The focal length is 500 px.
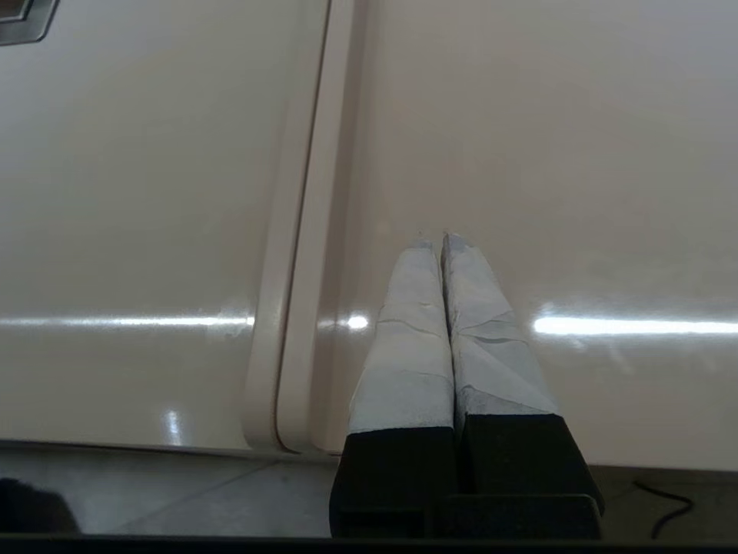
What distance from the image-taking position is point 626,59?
0.272 metres

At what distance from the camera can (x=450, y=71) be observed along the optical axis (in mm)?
295

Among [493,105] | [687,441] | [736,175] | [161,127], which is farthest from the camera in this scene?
[161,127]

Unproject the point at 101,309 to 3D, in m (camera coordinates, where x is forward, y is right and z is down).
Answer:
(0.284, -0.149, 0.018)

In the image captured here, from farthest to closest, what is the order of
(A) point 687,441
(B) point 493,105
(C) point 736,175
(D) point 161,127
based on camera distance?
(D) point 161,127 > (B) point 493,105 > (C) point 736,175 > (A) point 687,441

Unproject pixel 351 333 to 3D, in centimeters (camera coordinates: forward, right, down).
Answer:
(24.5, -0.8, 2.8)

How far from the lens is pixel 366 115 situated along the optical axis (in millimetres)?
296

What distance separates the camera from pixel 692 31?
26.9cm

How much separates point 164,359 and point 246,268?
0.063 meters

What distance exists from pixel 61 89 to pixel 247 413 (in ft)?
0.965

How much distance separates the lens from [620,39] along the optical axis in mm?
277

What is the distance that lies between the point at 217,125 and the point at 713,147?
281 mm

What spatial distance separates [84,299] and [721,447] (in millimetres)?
322

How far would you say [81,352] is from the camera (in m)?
0.276

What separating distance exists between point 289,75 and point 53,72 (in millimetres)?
189

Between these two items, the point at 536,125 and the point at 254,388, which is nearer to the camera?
the point at 254,388

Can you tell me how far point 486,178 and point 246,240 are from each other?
0.135 meters

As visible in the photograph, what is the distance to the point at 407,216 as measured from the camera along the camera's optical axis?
264mm

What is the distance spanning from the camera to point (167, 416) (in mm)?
250

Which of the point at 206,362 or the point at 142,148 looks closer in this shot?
the point at 206,362

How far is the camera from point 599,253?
0.233 metres

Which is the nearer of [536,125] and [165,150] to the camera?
[536,125]

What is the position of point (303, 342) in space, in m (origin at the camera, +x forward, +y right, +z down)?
(0.230, -0.030, 0.030)
